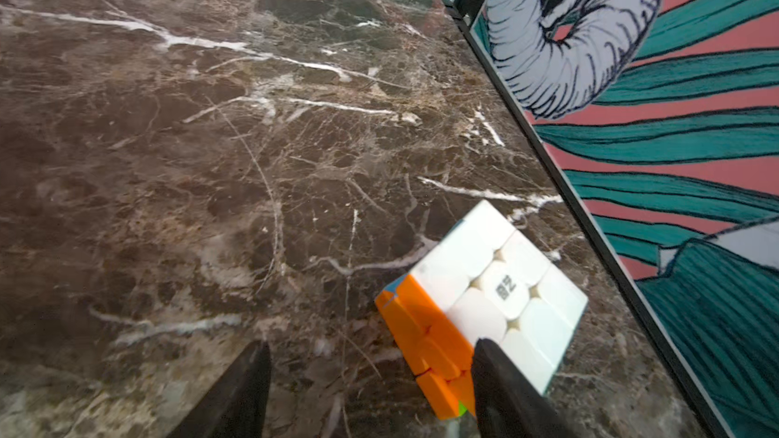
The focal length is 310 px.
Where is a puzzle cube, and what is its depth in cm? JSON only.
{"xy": [485, 288], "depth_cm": 11.8}
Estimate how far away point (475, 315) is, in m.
0.11
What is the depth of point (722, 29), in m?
0.22
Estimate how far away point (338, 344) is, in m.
0.15
